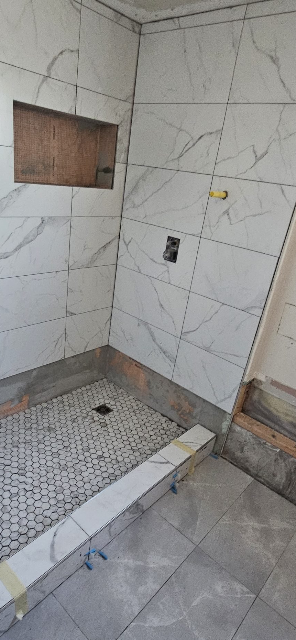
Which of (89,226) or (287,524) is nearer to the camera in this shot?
(287,524)

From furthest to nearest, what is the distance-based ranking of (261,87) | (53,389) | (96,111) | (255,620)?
(53,389)
(96,111)
(261,87)
(255,620)

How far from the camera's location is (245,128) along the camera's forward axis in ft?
6.91

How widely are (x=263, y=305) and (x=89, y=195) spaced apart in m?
1.30

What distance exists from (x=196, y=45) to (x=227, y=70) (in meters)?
0.26

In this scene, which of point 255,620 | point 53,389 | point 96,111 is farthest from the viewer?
point 53,389

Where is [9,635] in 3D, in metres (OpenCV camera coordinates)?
(-0.56, 1.27, 1.45)

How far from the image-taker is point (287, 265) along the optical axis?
2161 mm

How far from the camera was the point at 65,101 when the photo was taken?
7.31ft

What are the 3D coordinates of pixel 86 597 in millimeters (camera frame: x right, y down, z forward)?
(-272, 1230, 1608)

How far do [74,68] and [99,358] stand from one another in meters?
1.94

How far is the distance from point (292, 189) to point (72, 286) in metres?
1.48

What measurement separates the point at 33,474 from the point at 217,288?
1541 millimetres

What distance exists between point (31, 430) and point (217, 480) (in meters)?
1.25

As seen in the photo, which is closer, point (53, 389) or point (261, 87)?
point (261, 87)

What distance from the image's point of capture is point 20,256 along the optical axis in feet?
7.51

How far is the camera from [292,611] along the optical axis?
168 centimetres

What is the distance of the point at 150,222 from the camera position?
8.67ft

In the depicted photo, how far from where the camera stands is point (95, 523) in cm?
179

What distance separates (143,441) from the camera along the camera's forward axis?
254cm

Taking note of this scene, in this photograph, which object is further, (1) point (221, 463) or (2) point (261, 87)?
(1) point (221, 463)

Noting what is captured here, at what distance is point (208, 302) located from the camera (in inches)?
95.8

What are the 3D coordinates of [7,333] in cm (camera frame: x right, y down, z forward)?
(-88, 9, 237)
